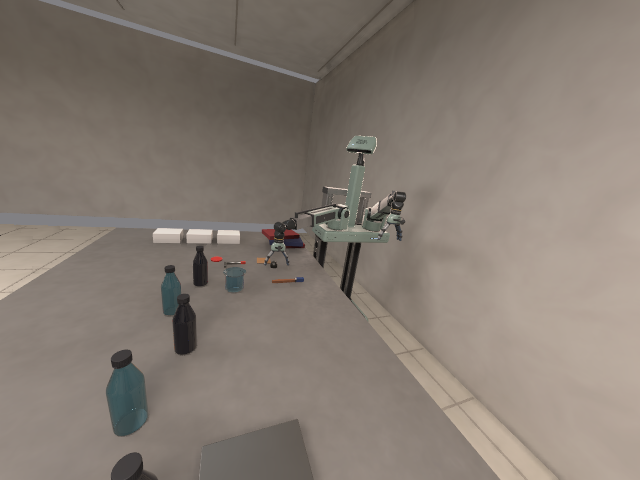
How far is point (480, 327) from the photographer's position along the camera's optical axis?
5.516 feet

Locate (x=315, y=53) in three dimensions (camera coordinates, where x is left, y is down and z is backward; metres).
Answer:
(0.074, -3.077, -3.718)

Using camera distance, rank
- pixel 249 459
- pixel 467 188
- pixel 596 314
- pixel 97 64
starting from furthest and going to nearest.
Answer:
1. pixel 97 64
2. pixel 467 188
3. pixel 596 314
4. pixel 249 459

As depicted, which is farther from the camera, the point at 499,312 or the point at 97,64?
the point at 97,64

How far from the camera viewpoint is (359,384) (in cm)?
72.0

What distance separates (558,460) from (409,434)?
1.497 m

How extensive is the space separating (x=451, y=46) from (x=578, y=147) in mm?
1394

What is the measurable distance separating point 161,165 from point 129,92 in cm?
126.6

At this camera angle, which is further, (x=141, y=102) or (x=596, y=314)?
(x=141, y=102)

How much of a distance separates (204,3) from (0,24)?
128.76 inches

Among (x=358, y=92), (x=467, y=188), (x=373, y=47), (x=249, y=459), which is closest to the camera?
(x=249, y=459)

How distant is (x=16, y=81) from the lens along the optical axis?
11.635 feet

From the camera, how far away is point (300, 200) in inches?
228.36

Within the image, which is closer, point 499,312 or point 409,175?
point 499,312

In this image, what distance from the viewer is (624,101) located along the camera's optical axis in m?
1.084

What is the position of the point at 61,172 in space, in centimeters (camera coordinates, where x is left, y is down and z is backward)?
(466.0, -121.7, -406.3)

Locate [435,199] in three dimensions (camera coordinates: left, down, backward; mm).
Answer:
(-1059, -371, -2066)

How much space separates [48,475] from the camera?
17.17 inches

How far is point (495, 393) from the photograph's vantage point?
1581 mm

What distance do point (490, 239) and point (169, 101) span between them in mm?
5523

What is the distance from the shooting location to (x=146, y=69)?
401.9 cm

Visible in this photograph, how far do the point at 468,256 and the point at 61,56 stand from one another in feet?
21.083

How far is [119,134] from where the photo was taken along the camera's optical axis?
4172mm
